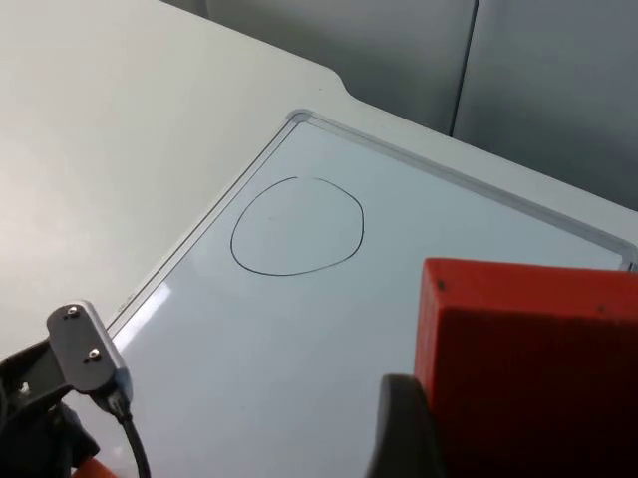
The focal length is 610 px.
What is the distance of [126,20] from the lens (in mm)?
831

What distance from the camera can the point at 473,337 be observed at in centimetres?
9.8

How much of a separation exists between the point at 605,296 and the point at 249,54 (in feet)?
2.432

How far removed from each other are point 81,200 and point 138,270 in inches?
4.66

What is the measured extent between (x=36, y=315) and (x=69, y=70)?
0.356m

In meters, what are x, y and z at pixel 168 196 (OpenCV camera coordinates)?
(-0.159, -0.064, 0.651)

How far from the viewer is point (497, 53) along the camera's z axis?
2.101 ft

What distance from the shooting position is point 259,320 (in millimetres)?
555

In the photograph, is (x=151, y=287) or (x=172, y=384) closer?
(x=172, y=384)

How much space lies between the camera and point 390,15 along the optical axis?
27.18 inches

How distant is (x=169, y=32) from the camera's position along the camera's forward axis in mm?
813

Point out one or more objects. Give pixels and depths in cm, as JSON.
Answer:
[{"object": "red cube", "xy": [528, 349], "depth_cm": 9.7}]

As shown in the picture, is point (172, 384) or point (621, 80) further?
point (621, 80)

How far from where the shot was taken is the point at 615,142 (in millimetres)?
643

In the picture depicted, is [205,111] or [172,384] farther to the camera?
[205,111]

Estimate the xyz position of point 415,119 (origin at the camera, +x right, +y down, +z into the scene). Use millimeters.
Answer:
(125, -177, 787)

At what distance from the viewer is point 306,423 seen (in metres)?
0.501

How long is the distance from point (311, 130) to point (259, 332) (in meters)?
0.259
